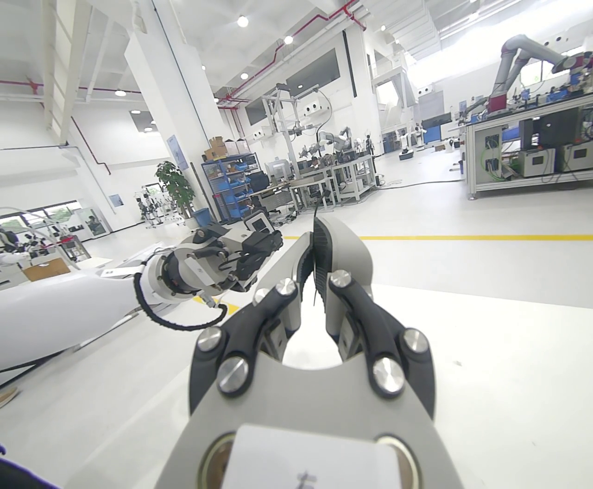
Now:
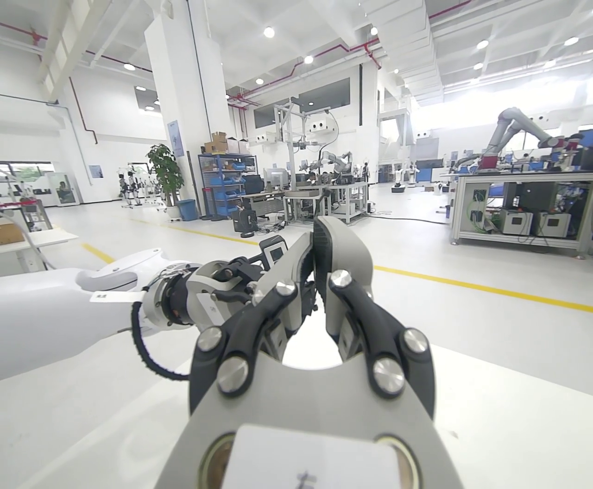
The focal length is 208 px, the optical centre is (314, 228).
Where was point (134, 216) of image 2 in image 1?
[159, 234]
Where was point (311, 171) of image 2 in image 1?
[312, 156]
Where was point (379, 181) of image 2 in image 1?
[385, 152]
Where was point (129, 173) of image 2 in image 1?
[145, 195]
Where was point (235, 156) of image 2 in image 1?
[235, 158]
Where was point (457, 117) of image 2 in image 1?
[458, 62]
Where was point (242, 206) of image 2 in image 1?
[252, 205]
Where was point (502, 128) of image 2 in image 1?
[508, 61]
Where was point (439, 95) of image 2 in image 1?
[436, 43]
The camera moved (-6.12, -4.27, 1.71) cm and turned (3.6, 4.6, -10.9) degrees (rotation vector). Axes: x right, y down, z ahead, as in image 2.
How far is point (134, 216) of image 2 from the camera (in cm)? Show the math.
Same point in image 1: (159, 234)
Lens distortion: small
Corrected for the turn = (159, 234) rotated by (-3.6, -4.6, 10.9) degrees = (132, 215)
Shift in x = 132 - 134 = -2 px, too small to triangulate
Depth ≈ 511.2 cm
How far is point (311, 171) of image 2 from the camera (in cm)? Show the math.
Same point in image 1: (312, 156)
Lens distortion: small
Corrected for the turn = (312, 156) rotated by (-3.6, -4.6, 10.9) degrees = (308, 170)
Shift in x = 308 - 311 = -3 px, too small to triangulate
Depth ≈ 409.6 cm
